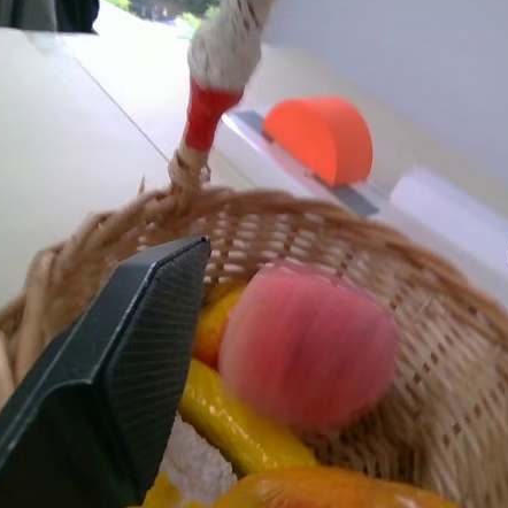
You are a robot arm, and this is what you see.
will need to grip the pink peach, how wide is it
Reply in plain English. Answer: Edge to edge, the pink peach spans 7.1 cm.
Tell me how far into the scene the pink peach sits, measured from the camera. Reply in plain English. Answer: The camera sees the pink peach at a depth of 17.3 cm.
